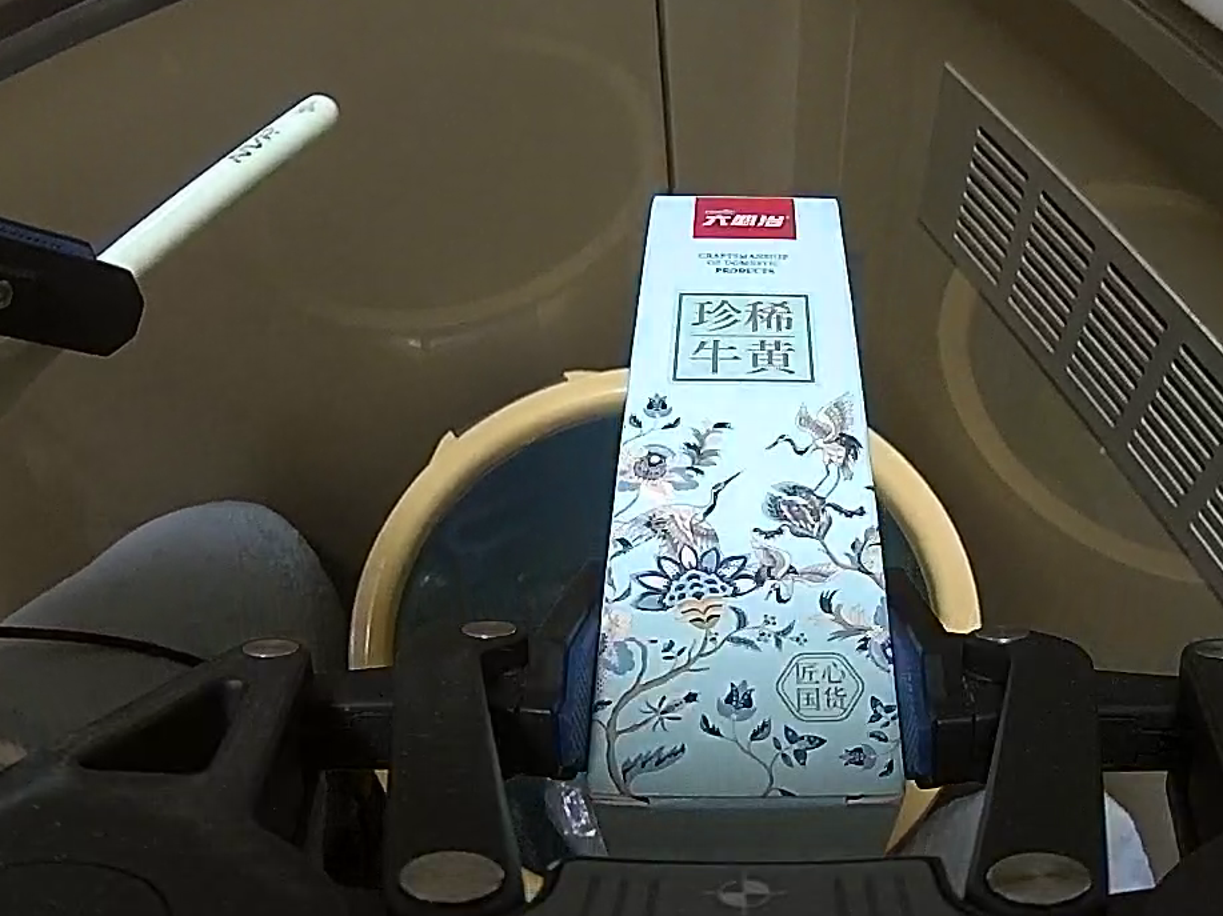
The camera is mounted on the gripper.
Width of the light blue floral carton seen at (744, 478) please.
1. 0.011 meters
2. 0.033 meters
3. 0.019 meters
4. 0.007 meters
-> 2.
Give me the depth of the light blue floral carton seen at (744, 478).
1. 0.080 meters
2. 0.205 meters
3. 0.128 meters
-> 3.
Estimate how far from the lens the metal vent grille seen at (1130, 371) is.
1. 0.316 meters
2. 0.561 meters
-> 1.
